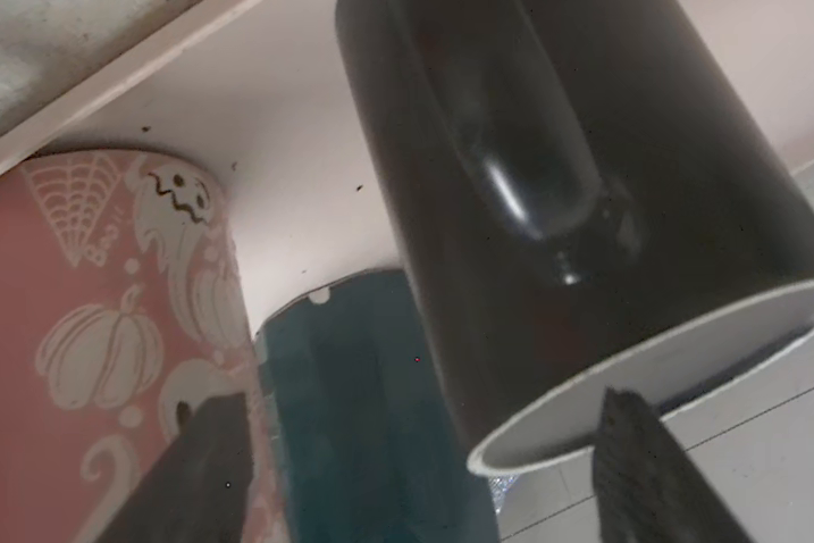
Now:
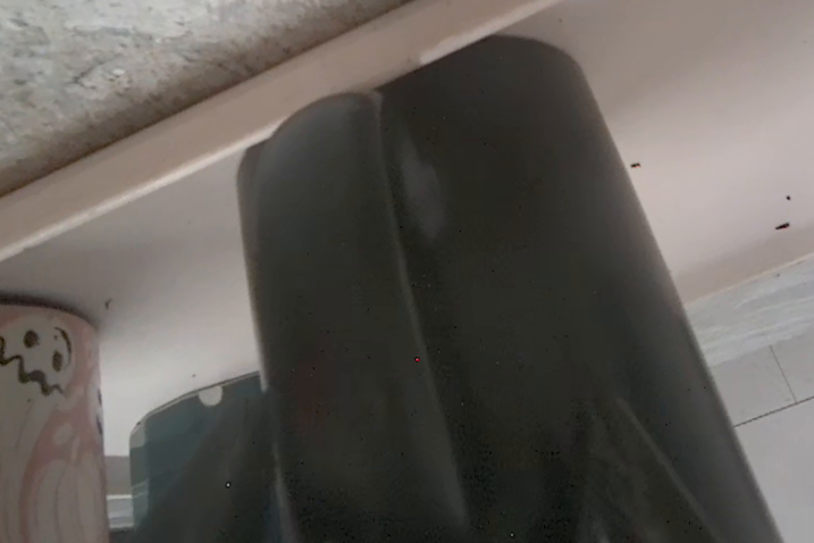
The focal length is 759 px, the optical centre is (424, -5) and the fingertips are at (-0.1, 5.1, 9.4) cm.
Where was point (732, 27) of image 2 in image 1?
out of view
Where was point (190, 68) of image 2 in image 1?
out of view
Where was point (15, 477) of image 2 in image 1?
[180, 275]
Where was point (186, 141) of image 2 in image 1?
out of view
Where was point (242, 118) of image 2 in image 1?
out of view
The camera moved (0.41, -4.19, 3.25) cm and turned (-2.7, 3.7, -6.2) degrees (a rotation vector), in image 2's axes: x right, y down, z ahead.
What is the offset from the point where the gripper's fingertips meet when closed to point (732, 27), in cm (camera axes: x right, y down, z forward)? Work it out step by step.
In image 1: out of view, so can't triangulate
Estimated depth ≈ 16.8 cm
Right of the camera = (x - centre x) × depth / focal length = (732 - 424) × 16.8 / 759 = 6.8 cm
Down from the camera = (y - centre y) × depth / focal length = (27 - (-5)) × 16.8 / 759 = 0.7 cm
From the fingertips = (right, down, depth) - fingertips = (6.8, 0.7, 16.8) - (-0.1, 5.1, 9.4) = (6.9, -4.4, 7.4) cm
Between the fingers? no
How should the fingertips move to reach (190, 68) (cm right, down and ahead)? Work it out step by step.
In image 1: out of view, so can't triangulate
Estimated depth ≈ 12.9 cm
Right of the camera = (x - centre x) × depth / focal length = (190 - 424) × 12.9 / 759 = -4.0 cm
Down from the camera = (y - centre y) × depth / focal length = (68 - (-5)) × 12.9 / 759 = 1.2 cm
From the fingertips = (right, down, depth) - fingertips = (-4.0, 1.2, 12.9) - (-0.1, 5.1, 9.4) = (-3.9, -3.9, 3.5) cm
Between the fingers? no
